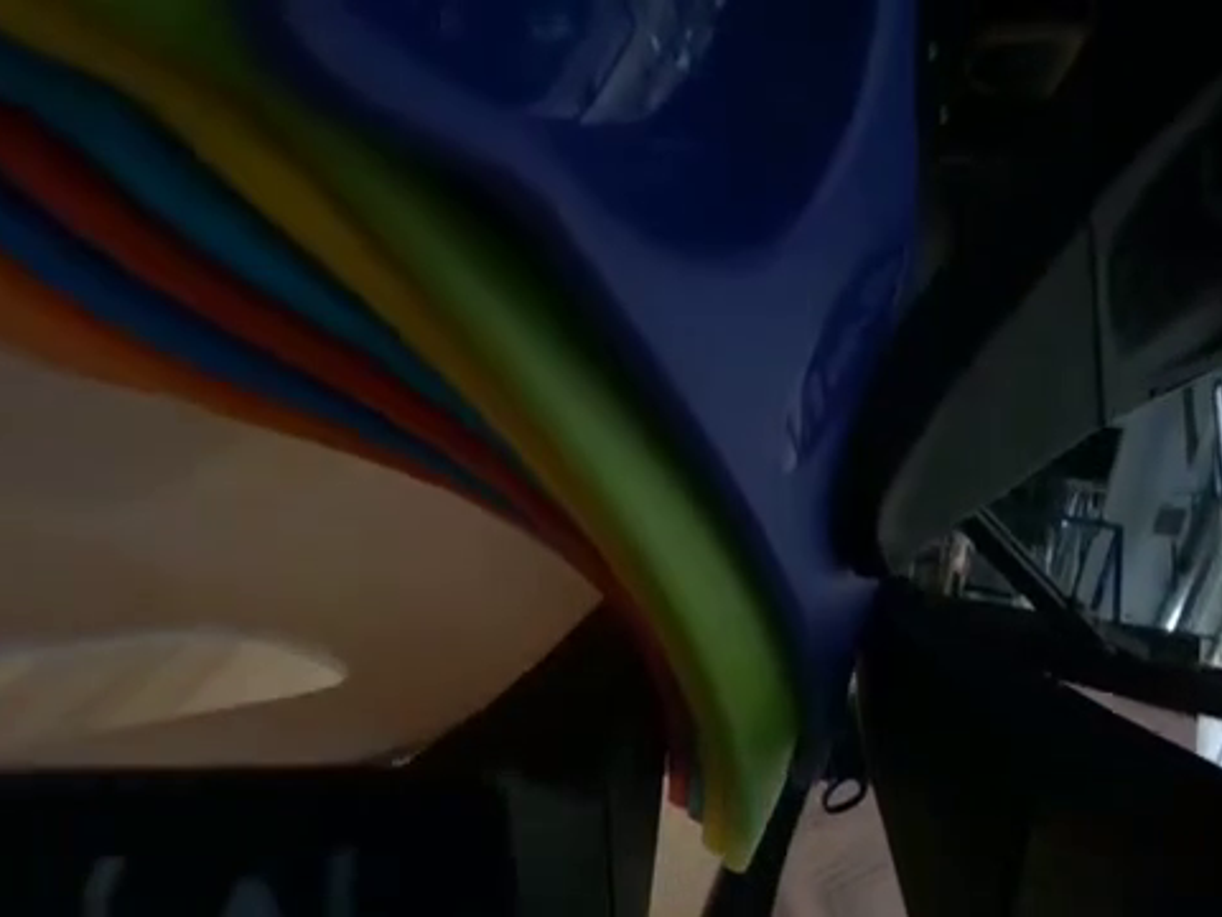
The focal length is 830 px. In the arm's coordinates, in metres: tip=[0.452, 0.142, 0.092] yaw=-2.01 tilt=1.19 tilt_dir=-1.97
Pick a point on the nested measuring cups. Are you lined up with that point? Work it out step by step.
Nested measuring cups: at (637, 485)
Where the gripper would land if lowered straight down: (264, 518)
Error right in the picture ≈ -0.032 m (measured in the arm's xy plane; from this camera angle, the point appears right of the landing spot)
Error up in the picture ≈ 0.028 m
Picture right, in the arm's axes = (cos(yaw), sin(yaw)) = (cos(-2.01), sin(-2.01)) = (-0.425, -0.905)
Picture up, in the arm's axes = (-sin(yaw), cos(yaw)) = (0.905, -0.425)
Move = error right · picture right + error up · picture up = -0.032 · (-0.425, -0.905) + 0.028 · (0.905, -0.425) = (0.039, 0.017) m
Goal = tip + move = (0.452, 0.142) + (0.039, 0.017) = (0.491, 0.159) m
Length of the move = √(0.039² + 0.017²) = 0.043 m
Lined up (within 0.02 m)? 0.043 ≥ 0.02, so no
